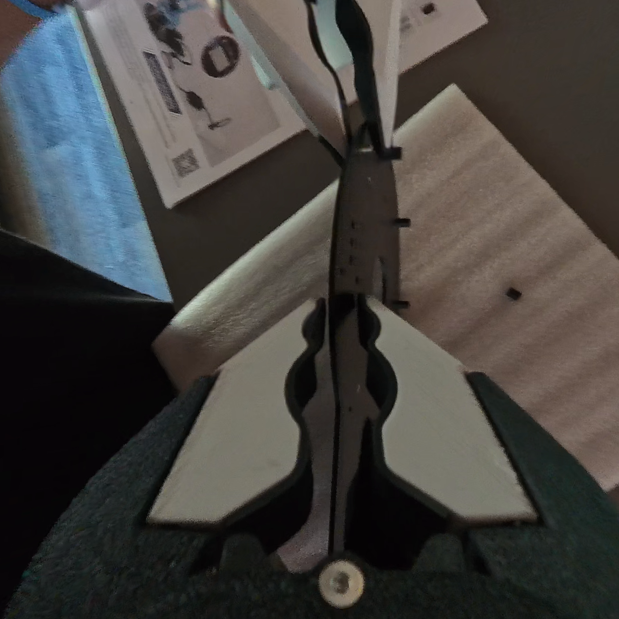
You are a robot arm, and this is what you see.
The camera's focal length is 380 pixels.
Operator: Which one is more in the foreground, the printed leaflet at (185, 79) or the spot at (604, 496)?
Robot: The spot at (604, 496).
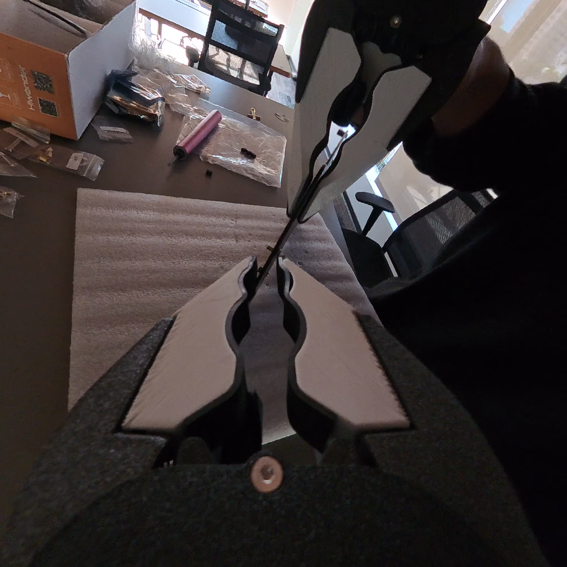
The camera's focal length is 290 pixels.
Operator: Which one is more in the foreground, the spot at (452, 114) or the spot at (242, 282)?
Robot: The spot at (242, 282).
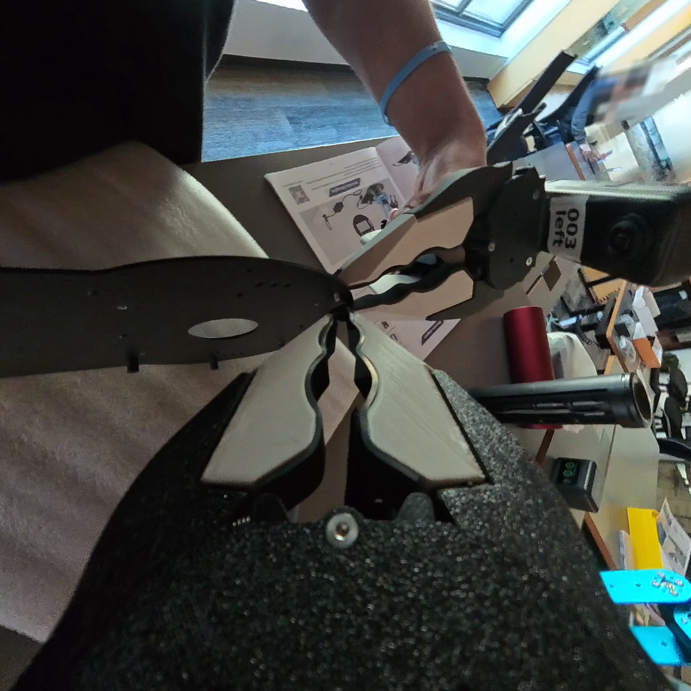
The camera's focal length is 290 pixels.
Operator: Which one is more in the foreground, the thin black plate at (149, 310) or the spot at (593, 311)?
Robot: The thin black plate at (149, 310).
